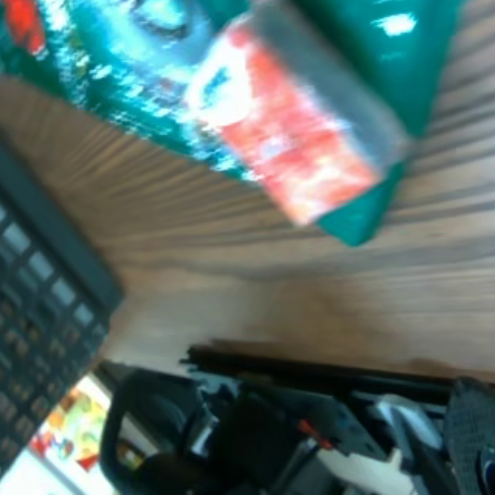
What would you say the width of the small packet @ (278, 96) is? Measure in cm. A rough figure will do. Answer: 5 centimeters
Tell me how long the small packet @ (278, 96) is, end to end. Measure in cm. A rough figure will do. Answer: 7 centimeters
What's the z-distance of the small packet @ (278, 96) from the camera? Measure in cm. A rough figure will do. Answer: 17 centimeters
